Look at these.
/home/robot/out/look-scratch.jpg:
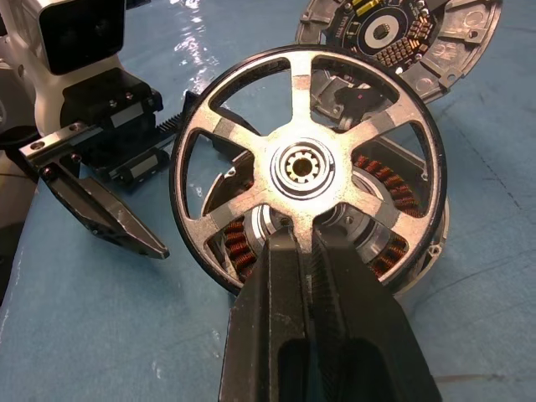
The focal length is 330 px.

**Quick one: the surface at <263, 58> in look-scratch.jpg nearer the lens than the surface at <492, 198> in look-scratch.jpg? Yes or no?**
Yes.

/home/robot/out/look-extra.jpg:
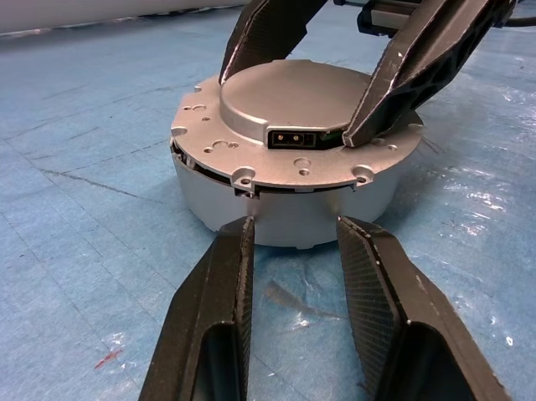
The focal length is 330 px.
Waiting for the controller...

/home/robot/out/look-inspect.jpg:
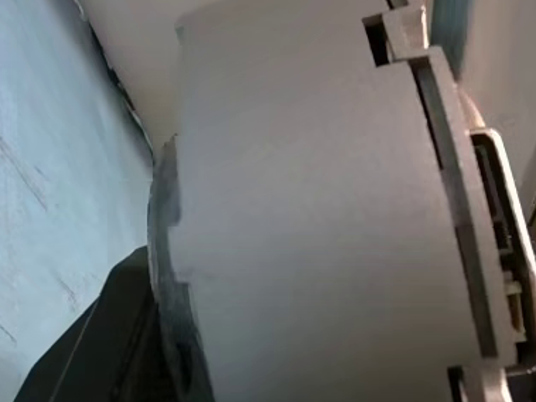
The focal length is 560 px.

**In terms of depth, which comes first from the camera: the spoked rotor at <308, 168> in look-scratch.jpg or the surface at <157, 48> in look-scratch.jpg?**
The spoked rotor at <308, 168> in look-scratch.jpg.

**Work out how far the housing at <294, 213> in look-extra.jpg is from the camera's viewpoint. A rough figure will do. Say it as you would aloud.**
Ten centimetres.

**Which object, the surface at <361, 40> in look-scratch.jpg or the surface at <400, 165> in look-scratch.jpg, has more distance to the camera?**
The surface at <361, 40> in look-scratch.jpg.

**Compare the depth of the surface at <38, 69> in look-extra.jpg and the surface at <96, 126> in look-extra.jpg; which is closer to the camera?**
The surface at <96, 126> in look-extra.jpg.

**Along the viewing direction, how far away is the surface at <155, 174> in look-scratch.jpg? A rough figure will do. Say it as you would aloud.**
Twenty-one centimetres.

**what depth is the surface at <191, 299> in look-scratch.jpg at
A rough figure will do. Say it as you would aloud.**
Fifteen centimetres.

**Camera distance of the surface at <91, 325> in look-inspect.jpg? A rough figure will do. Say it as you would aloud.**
Seven centimetres.

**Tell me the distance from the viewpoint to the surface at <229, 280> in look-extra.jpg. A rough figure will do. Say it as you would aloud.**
Seven centimetres.

